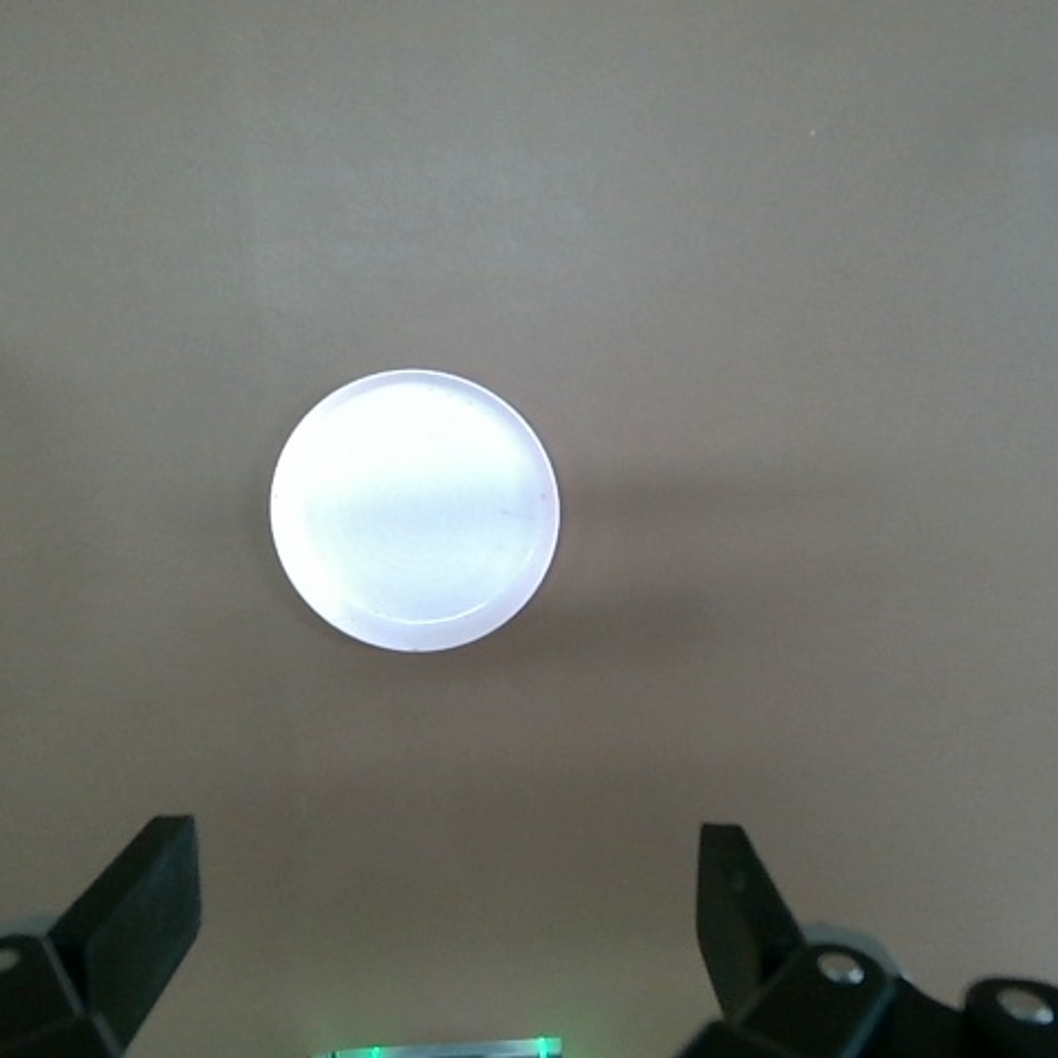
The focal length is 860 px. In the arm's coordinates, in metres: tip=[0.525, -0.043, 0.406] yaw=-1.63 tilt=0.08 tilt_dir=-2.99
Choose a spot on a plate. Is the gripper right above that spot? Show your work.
Plate: at (415, 501)
Where the gripper would land: (478, 502)
Offset right in the picture ≈ -0.041 m
Offset up in the picture ≈ 0.002 m
Picture right, in the arm's axes = (cos(yaw), sin(yaw)) = (cos(-1.63), sin(-1.63)) = (-0.059, -0.998)
Picture up, in the arm's axes = (-sin(yaw), cos(yaw)) = (0.998, -0.059)
Move = offset right × picture right + offset up × picture up = -0.041 × (-0.059, -0.998) + 0.002 × (0.998, -0.059) = (0.004, 0.041) m
Goal = tip + move = (0.525, -0.043) + (0.004, 0.041) = (0.529, -0.002) m
Length of the move = √(0.004² + 0.041²) = 0.041 m
Lined up (within 0.02 m)? 0.041 ≥ 0.02, so no
